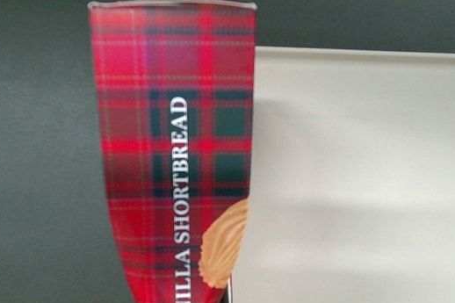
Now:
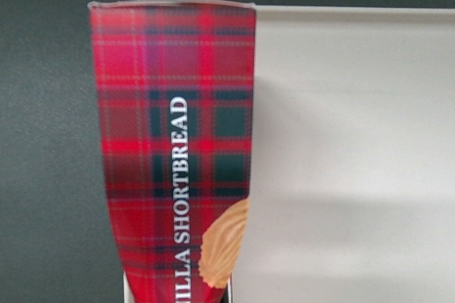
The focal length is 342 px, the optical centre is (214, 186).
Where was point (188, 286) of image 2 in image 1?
moved
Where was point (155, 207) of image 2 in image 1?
moved
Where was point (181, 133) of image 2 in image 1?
moved
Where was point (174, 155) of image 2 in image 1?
moved
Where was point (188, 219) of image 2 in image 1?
moved
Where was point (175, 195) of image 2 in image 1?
moved
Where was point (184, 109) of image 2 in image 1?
moved
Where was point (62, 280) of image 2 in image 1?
[82, 271]
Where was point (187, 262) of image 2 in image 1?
moved
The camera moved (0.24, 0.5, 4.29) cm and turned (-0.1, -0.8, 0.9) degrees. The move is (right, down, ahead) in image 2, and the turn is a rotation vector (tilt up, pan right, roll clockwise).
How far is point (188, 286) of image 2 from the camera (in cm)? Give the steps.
In image 1: it moved, so can't triangulate
Estimated depth: about 9.4 cm
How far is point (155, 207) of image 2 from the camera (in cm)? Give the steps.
In image 1: it moved, so can't triangulate
Estimated depth: about 8.8 cm
